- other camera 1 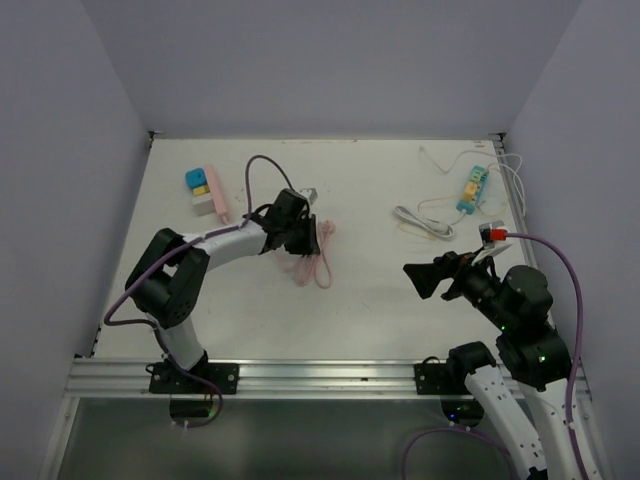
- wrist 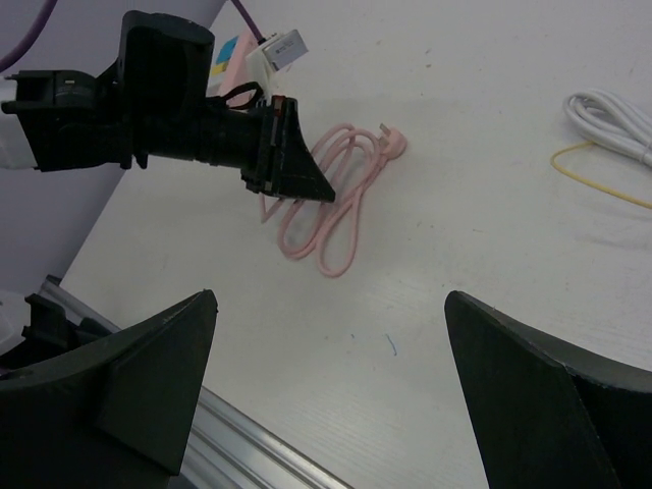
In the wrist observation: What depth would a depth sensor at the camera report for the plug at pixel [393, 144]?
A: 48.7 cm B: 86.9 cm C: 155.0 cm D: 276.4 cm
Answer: A: 48.7 cm
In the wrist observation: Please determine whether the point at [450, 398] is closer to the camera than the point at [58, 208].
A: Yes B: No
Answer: A: Yes
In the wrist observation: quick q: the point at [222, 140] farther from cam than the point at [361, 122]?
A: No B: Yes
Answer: A: No
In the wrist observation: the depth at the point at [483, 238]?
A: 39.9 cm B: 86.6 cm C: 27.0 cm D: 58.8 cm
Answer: A: 39.9 cm
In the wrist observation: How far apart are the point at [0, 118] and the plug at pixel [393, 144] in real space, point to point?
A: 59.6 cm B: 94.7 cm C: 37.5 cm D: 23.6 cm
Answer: C: 37.5 cm
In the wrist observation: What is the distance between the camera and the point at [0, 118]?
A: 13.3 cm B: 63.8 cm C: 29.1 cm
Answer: C: 29.1 cm
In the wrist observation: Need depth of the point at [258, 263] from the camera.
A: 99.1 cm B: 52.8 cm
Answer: B: 52.8 cm
